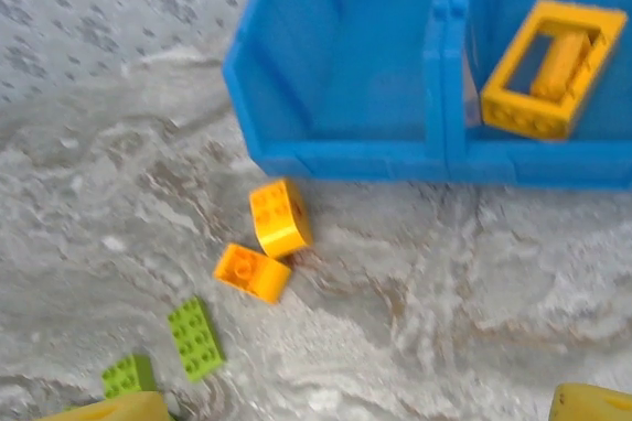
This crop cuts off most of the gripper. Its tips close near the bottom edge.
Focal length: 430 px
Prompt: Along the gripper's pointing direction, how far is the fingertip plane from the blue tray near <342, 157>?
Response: Around 23.2 centimetres forward.

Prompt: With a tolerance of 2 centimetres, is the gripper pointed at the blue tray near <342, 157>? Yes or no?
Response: yes

